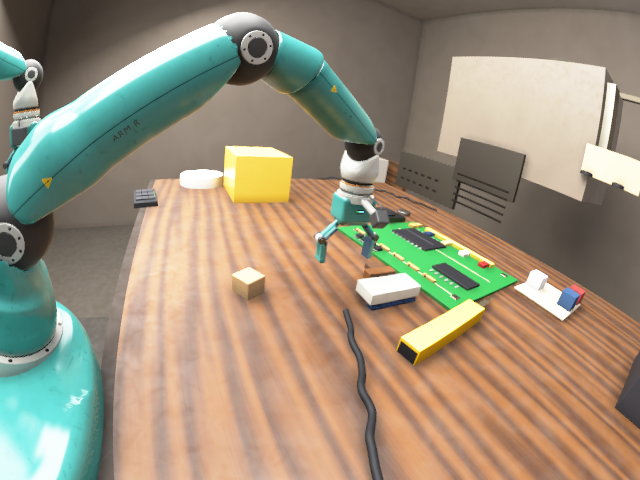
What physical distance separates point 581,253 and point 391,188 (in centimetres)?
169.4

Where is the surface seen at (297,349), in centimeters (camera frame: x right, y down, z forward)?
(-3.6, 17.5, 46.7)

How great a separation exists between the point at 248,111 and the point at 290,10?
3.753 ft

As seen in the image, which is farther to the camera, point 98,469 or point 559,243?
point 559,243

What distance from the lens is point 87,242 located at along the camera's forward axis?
7.153 ft

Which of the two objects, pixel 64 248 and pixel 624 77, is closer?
pixel 624 77

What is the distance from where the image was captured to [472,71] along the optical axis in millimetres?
1251

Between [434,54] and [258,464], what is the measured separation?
3.904 m

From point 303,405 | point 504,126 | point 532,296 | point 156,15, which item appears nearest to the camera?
point 303,405

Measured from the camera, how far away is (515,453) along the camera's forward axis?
0.946ft

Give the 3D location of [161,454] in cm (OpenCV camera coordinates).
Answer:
(-18.0, 24.4, 25.5)

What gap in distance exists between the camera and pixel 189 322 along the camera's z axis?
48.1 cm

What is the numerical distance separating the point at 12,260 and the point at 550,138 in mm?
1526

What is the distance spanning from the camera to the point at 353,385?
1.344ft

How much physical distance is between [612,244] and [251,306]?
2.513 m

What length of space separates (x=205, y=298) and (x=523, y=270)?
0.972m

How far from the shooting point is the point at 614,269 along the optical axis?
1.525 m

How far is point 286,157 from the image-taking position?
111.9 cm

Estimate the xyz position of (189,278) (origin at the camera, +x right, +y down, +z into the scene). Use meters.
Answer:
(-0.277, 0.082, 0.606)

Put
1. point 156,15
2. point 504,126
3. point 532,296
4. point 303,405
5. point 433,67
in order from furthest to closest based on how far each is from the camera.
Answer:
point 433,67
point 156,15
point 504,126
point 532,296
point 303,405

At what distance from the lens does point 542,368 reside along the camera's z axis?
44.9 cm

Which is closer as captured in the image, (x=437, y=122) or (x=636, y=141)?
(x=636, y=141)

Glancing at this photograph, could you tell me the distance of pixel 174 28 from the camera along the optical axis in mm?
2084
